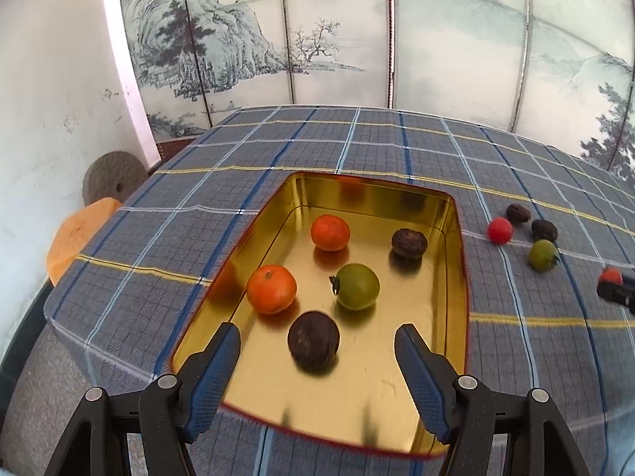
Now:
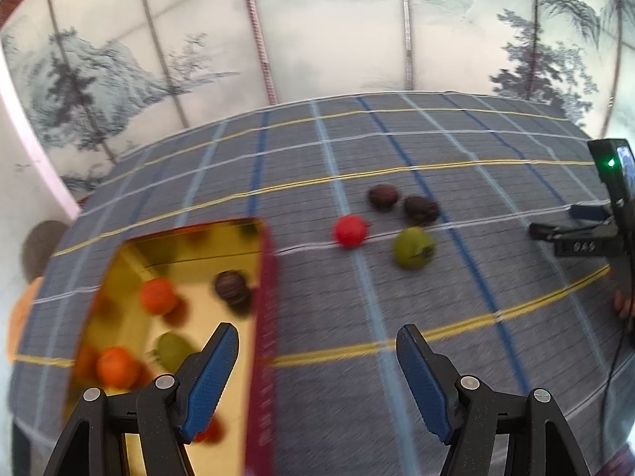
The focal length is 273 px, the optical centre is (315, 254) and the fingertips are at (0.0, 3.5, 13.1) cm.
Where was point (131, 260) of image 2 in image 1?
[295, 192]
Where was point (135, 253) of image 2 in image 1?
[300, 187]
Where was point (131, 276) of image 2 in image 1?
[283, 209]
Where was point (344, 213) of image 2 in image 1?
[489, 217]
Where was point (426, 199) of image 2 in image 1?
[552, 224]
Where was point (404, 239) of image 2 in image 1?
[542, 247]
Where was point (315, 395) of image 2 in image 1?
[478, 347]
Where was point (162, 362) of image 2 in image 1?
[340, 292]
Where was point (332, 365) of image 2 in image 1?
[489, 326]
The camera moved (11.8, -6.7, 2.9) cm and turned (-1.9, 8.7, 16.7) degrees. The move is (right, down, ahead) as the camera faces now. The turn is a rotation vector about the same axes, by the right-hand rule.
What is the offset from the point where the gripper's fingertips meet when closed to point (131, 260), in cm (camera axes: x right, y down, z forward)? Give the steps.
Same point in image 1: (295, 192)
Lens distortion: too large to triangulate
Depth ≈ 25.3 cm
Right of the camera ≈ -20.5 cm
Down from the camera ≈ 0.7 cm
Offset = (right, down, depth) - fingertips = (-20.5, 0.7, 25.3) - (0.0, 3.5, 13.1) = (-20.5, -2.8, 12.2) cm
Is that point where the fingertips would close? no
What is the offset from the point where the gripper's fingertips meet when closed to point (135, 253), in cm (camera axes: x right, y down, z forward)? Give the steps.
Same point in image 1: (300, 187)
Lens distortion: too large to triangulate
Depth ≈ 25.4 cm
Right of the camera ≈ -20.0 cm
Down from the camera ≈ -0.1 cm
Offset = (right, down, depth) - fingertips = (-20.0, -0.1, 25.4) - (0.0, 3.5, 13.1) = (-20.0, -3.6, 12.3) cm
Is that point where the fingertips would close? no
